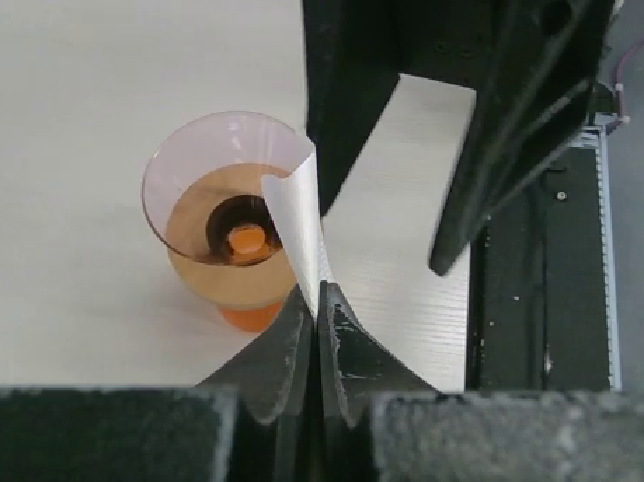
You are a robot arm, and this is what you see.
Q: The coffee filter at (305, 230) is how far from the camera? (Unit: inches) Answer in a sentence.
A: The estimated depth of the coffee filter at (305, 230) from the camera is 5.4 inches.
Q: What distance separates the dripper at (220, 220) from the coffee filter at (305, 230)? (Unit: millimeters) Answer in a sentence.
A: As the crow flies, the dripper at (220, 220) to the coffee filter at (305, 230) is 300 millimeters.
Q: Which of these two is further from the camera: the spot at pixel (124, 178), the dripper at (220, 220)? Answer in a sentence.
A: Of the spot at pixel (124, 178) and the dripper at (220, 220), the one farther from the camera is the spot at pixel (124, 178).
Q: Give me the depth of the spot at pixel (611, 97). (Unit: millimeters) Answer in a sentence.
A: From where the picture was taken, the spot at pixel (611, 97) is about 634 millimeters away.
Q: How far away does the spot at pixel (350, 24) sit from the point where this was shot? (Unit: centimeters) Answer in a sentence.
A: In this image, the depth of the spot at pixel (350, 24) is roughly 17.5 centimeters.
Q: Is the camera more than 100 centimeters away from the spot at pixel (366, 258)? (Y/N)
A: N
